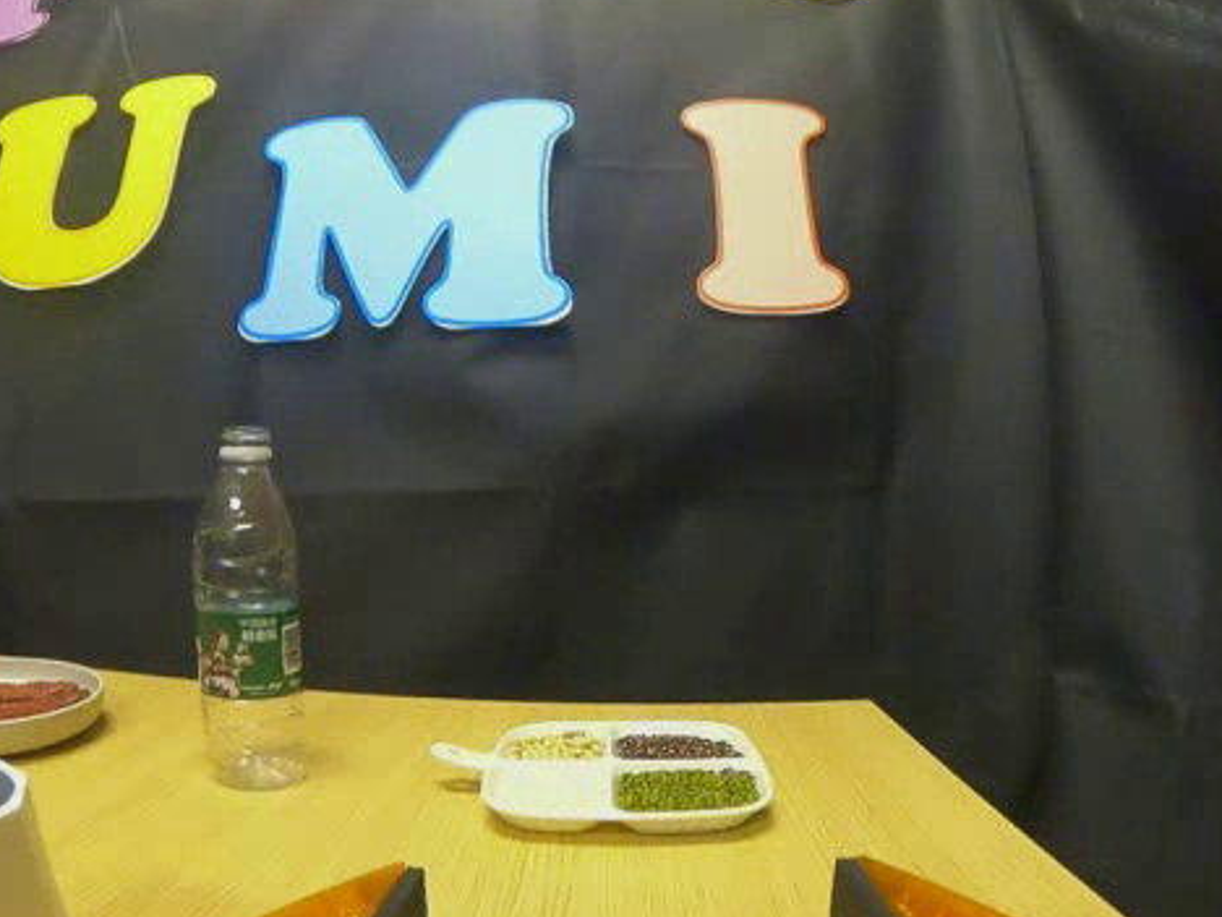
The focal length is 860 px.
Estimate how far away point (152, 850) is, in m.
0.328
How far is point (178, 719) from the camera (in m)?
0.558
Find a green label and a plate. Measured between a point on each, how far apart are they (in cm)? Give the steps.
Green label: pixel (254, 641), depth ≈ 44.4 cm
Plate: pixel (554, 790), depth ≈ 40.7 cm
Offset in the image plane ≈ 19.0 cm
Depth offset = 44.4 − 40.7 = 3.7 cm
Distance = √(offset in the image plane² + depth offset²) = √(19.0² + 3.7²) = 19.4 cm
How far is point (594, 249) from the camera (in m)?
0.829
